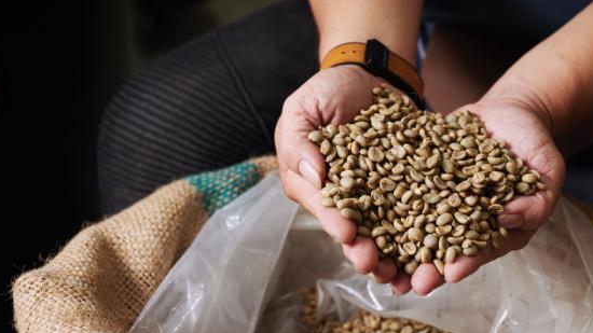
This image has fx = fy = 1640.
<question>Which would the camera see as farther away: the spot at 66,111 or the plastic bag inside sack seen at 300,257?</question>
<answer>spot at 66,111</answer>
<question>Which is nearer to the camera, would you say: the spot at 514,113 or the spot at 112,154?</question>
<answer>spot at 514,113</answer>
<question>Give the depth of the wristwatch relative to the camera. I need it in centimetres.</question>
<answer>110.3</answer>
<question>Depth of the handful of coffee beans from the viewer (centimetres)?</question>
<answer>101.4</answer>
<question>Quick one: depth of the spot at 366,40 (centimetres)?</question>
<answer>113.9</answer>
